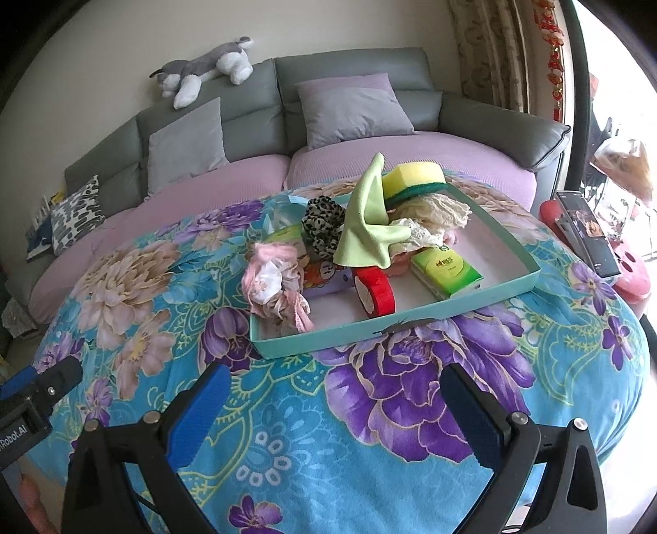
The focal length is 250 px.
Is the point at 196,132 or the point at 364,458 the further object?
the point at 196,132

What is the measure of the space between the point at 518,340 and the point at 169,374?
343 mm

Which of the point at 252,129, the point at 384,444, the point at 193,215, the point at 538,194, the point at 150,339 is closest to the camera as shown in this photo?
the point at 384,444

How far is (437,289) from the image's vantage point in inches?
8.74

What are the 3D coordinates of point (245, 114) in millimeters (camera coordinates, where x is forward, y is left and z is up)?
(895, 399, 798)

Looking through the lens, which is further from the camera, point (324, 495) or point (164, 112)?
point (164, 112)

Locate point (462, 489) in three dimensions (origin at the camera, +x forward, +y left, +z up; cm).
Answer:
(11.1, -8.6, -13.2)

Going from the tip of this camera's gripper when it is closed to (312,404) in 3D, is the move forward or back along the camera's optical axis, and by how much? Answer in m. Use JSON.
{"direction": "forward", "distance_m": 0.050}

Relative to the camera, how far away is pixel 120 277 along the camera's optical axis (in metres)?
0.373

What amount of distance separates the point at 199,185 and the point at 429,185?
29.59 inches

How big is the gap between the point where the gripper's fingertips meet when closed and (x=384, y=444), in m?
0.080

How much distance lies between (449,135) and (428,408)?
1011mm

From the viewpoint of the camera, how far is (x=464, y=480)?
11.5cm

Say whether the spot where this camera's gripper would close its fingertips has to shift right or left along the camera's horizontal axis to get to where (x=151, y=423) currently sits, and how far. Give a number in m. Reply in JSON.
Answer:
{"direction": "left", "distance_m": 0.060}

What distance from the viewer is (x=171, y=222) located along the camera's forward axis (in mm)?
534

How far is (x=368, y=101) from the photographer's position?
751 millimetres

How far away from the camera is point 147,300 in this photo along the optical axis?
0.306m

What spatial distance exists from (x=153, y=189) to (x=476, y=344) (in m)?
1.157

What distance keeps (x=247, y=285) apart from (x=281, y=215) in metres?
0.134

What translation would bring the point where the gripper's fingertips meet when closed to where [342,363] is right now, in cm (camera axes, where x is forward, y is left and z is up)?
(7.6, -0.7, -2.5)

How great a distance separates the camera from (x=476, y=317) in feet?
0.693

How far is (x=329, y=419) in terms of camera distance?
0.552ft

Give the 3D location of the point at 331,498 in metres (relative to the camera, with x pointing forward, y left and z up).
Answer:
(0.124, 0.001, -0.137)

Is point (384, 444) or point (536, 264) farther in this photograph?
point (536, 264)

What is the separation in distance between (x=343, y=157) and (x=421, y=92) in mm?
765

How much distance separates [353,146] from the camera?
700 mm

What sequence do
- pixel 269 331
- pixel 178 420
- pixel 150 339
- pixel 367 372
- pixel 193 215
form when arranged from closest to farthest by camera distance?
pixel 178 420
pixel 367 372
pixel 269 331
pixel 150 339
pixel 193 215
